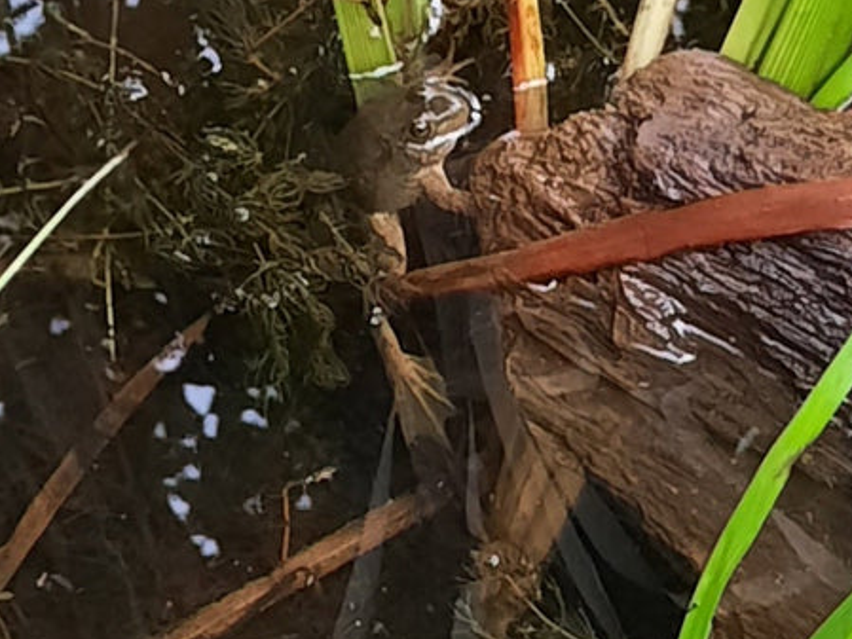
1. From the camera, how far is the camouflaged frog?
I'd estimate 0.69 meters.
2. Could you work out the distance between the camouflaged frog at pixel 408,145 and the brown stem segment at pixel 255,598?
approx 0.18 meters
